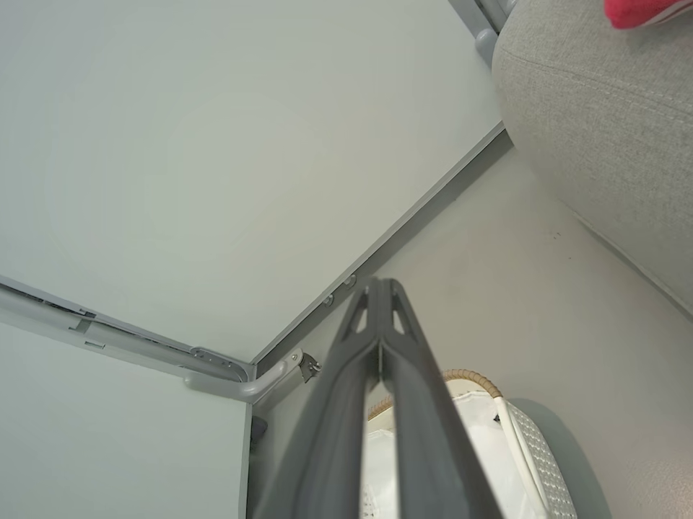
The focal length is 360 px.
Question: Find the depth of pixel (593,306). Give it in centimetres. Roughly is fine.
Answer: 46 centimetres

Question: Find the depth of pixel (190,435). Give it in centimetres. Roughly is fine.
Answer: 77 centimetres

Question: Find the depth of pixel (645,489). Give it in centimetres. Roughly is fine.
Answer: 34 centimetres

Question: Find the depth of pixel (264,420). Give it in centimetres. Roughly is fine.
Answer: 97 centimetres

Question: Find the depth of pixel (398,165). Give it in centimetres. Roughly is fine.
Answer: 72 centimetres

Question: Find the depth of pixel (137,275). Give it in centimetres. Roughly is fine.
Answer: 80 centimetres

